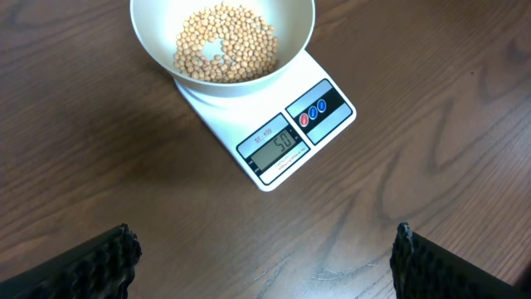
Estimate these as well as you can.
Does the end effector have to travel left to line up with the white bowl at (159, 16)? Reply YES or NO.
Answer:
YES
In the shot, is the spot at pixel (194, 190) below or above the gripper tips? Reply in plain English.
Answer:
The spot at pixel (194, 190) appears above the gripper tips in the shot.
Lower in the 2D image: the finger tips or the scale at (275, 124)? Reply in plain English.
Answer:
The finger tips are lower in the 2D image.
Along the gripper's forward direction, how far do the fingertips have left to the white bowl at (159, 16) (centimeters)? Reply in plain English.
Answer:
The fingertips would come level with the white bowl at (159, 16) after a forward move of 23.0 centimeters.
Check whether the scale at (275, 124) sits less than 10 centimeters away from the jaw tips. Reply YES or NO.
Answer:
NO
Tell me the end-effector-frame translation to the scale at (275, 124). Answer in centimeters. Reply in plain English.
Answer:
In the end effector's own frame, reaching the scale at (275, 124) takes a move of 1.0 centimeters right, 3.7 centimeters down and 21.5 centimeters forward.
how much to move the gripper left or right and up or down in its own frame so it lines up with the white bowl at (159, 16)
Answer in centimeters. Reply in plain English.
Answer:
The alignment correction needed for the white bowl at (159, 16) in the tool frame is 10.8 centimeters left and 7.5 centimeters up.
